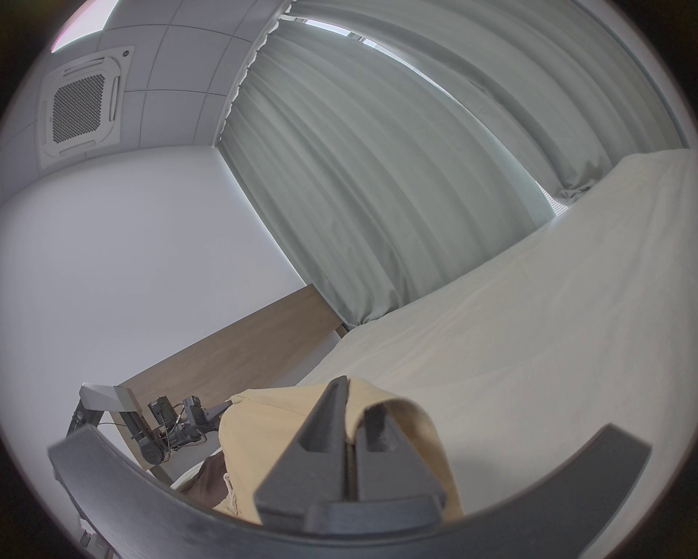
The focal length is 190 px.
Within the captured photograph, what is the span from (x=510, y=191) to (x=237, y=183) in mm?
2135

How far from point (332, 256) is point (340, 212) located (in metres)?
0.31

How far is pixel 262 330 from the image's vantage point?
1.06 meters

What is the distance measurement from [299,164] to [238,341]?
1200 mm

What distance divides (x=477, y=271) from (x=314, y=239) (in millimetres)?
1034

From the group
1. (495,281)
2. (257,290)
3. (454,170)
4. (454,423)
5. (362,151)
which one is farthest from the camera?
(257,290)

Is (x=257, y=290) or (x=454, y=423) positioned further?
(x=257, y=290)

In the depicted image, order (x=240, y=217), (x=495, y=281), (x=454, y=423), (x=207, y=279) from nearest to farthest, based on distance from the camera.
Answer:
(x=454, y=423)
(x=495, y=281)
(x=207, y=279)
(x=240, y=217)

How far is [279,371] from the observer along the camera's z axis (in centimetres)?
98.2

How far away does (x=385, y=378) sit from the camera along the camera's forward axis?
0.48 metres

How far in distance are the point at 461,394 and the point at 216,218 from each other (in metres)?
1.76

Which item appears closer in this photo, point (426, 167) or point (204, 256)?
point (426, 167)

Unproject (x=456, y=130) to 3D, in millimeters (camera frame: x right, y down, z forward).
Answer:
(491, -677, 639)

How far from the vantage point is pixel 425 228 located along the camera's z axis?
0.90m

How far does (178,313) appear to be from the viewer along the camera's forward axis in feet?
2.77

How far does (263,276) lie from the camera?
1.32 metres

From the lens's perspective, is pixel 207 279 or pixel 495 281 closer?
pixel 495 281

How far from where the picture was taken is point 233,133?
1.41 meters

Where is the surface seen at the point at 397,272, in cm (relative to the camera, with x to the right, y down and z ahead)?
(29.7, -4.7, 111.0)

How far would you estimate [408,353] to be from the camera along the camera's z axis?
53.6cm

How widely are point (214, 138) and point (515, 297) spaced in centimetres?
282.6

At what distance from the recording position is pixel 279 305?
1.22 metres

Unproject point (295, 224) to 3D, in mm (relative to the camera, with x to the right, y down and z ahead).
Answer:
(-393, -418, 1354)
